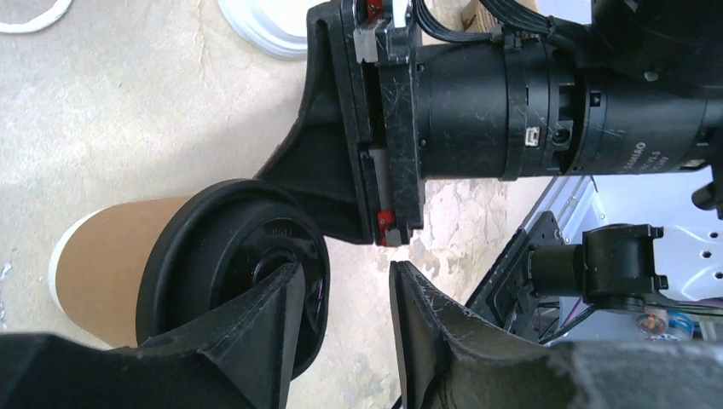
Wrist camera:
Is it the case that point x=123, y=32 lies farther from the camera than the black lid at x=212, y=246?
yep
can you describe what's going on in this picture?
a wrist camera looks down past black gripper fingers at a brown cup with a black lid, tipped on its side on a pale surface. a black robotic arm or gripper reaches in from the upper right. there's a white round thing at the top edge and some shiny silvery-white stuff with cables on the right.
How far back from the lens is the brown paper coffee cup at x=112, y=256 (m)?
approx. 0.143 metres
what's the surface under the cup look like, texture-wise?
speckled with little pale flecks
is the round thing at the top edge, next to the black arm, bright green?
no, it's white
